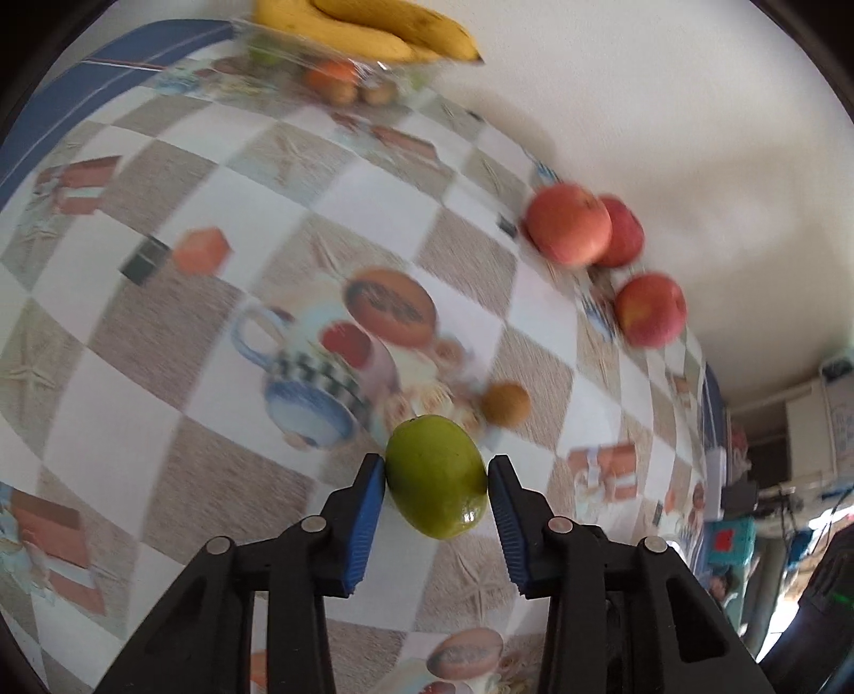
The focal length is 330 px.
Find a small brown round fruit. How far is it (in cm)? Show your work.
Location: (505, 403)
Opposite edges: (481, 405), (530, 405)
Size in the image = 530 - 481 = 49 px
True size ≈ 2.6 cm
Depth = focal length * true size / size in the image = 330 * 2.6 / 49 = 17.5 cm
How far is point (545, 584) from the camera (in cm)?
6.1
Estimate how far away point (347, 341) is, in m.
0.147
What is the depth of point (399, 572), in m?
0.133
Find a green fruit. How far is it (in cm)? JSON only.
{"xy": [434, 466], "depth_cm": 10.7}
